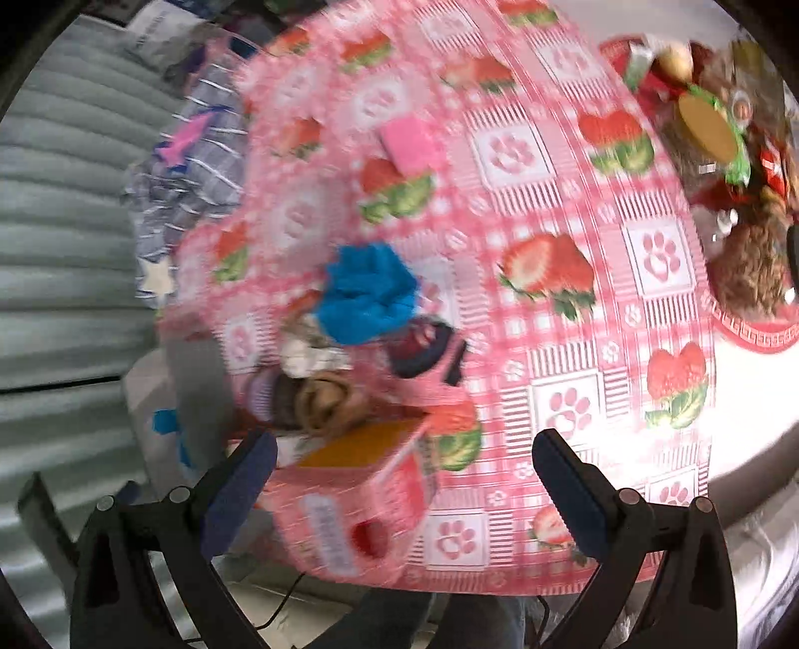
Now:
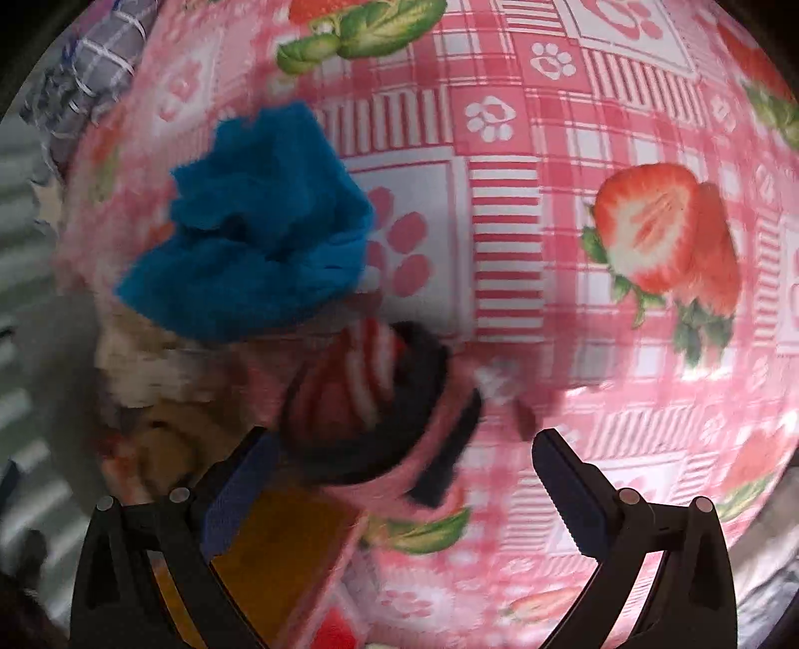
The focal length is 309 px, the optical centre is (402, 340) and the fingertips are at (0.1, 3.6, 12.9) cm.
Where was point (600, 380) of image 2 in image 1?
[521, 335]
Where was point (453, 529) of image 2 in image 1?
[475, 442]
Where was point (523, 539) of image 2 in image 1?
[518, 442]
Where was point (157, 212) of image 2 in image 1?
[294, 289]
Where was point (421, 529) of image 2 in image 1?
[457, 446]
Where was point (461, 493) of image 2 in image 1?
[473, 409]
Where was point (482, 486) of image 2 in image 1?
[484, 404]
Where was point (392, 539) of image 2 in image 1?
[441, 460]
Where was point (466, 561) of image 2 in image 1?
[488, 469]
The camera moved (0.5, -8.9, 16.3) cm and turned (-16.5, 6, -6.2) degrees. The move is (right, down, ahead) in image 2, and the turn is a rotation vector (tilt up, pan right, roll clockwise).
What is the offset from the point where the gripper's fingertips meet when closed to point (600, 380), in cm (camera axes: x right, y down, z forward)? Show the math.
Match in image 1: (521, 335)
Lens distortion: noticeable, but triangulation still works here
Corrected for the turn = (521, 335) rotated by (16.5, -6, 6.2) degrees = (494, 256)
Disparity in y = 256 − 380 = -124 px
Pixels from centre = 256 − 340 = -84 px
Depth = (focal length × move down − pixels from centre × move ahead) / disparity = (309 × (-8.9) − (-84) × 16.3) / (-124) = (-2750.1 − (-1369.2)) / (-124) = -1380.9 / (-124) = 11.1 cm
Right of the camera ≈ 8.4 cm
Down from the camera ≈ 1.7 cm
From the fingertips = (right, down, depth) − fingertips = (8.4, 1.7, 11.1) − (0.1, 3.6, 12.9) = (8.3, -1.9, -1.8) cm
If I closed now, would that point be between the fingertips? no
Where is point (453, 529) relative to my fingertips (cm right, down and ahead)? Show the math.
Match in image 1: (475, 442)
Lens distortion: too large to triangulate
Depth by eye ≈ 14.8 cm
Right of the camera ≈ 2.8 cm
Down from the camera ≈ 10.6 cm
From the fingertips = (right, down, depth) − fingertips = (2.8, 10.6, 14.8) − (0.1, 3.6, 12.9) = (2.7, 7.0, 1.9) cm
If I closed now, would that point be between the fingertips? no
